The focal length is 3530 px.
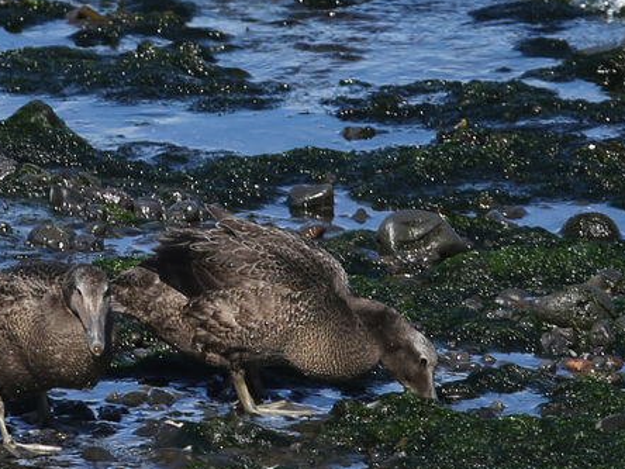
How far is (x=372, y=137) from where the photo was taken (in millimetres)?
26169

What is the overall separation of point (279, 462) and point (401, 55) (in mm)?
14167

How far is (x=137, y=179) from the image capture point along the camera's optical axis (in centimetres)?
2418

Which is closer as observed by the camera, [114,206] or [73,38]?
[114,206]

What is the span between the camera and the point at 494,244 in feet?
72.4

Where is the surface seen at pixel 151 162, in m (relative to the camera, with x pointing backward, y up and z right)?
(-24.91, 0.51, -1.14)

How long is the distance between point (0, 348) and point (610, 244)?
6.36m

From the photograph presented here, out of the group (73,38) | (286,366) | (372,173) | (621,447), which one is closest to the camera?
(621,447)

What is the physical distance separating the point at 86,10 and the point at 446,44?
131 inches

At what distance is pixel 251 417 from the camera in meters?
17.9

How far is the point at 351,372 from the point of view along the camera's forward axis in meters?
18.2

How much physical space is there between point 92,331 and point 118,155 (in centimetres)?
898

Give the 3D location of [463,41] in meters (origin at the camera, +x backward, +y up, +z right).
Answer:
(-31.21, 1.70, 1.33)

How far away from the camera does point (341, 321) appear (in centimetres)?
1811

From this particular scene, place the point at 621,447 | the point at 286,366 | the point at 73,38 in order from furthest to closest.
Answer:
the point at 73,38 > the point at 286,366 > the point at 621,447

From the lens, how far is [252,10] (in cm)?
3367

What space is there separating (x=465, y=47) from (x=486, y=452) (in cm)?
1469

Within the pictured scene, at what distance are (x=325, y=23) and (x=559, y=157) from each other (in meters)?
7.90

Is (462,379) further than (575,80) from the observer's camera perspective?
No

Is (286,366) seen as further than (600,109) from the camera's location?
No

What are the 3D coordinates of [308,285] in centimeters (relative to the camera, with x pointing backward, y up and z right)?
(-1817, -26, -2)

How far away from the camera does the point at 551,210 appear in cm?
2364

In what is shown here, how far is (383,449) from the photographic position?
55.4 feet
